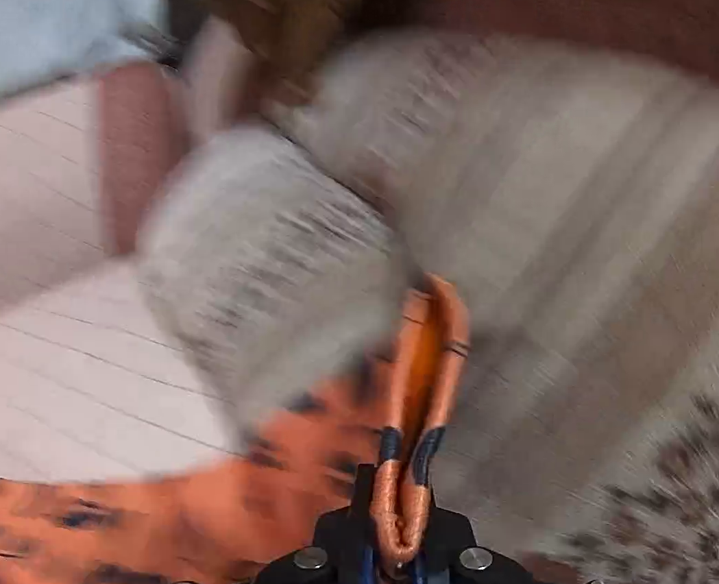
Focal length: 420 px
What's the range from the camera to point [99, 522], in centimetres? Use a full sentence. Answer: Looking through the camera, point [99, 522] is about 19.7 centimetres away.
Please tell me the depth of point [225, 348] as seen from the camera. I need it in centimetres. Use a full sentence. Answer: Point [225, 348] has a depth from the camera of 30.1 centimetres.
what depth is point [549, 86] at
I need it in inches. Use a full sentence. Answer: Point [549, 86] has a depth from the camera of 9.3 inches.
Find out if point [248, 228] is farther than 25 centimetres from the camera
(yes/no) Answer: yes
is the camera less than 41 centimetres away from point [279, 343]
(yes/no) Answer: yes
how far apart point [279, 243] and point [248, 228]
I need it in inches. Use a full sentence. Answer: Point [248, 228] lies at a distance from point [279, 243] of about 1.6 inches.
